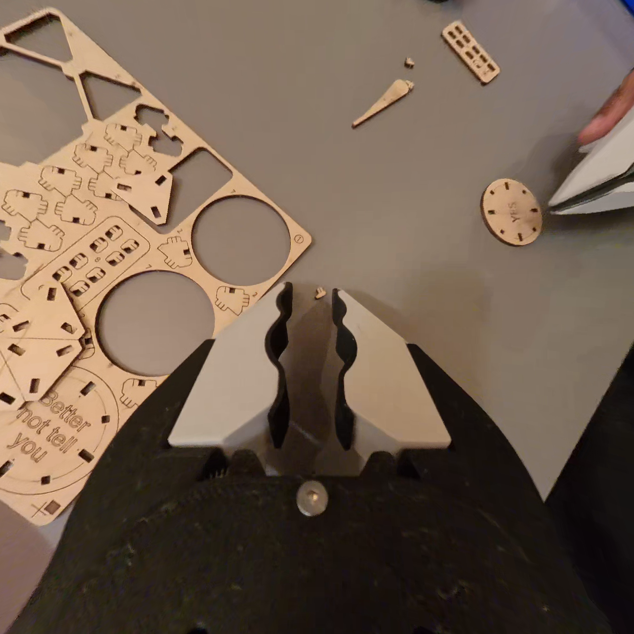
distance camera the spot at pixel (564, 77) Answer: ~240 mm
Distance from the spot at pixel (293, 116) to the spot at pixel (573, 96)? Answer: ~264 mm
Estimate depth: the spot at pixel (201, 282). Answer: ~139 mm
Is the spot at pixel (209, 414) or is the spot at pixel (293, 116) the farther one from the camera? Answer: the spot at pixel (293, 116)
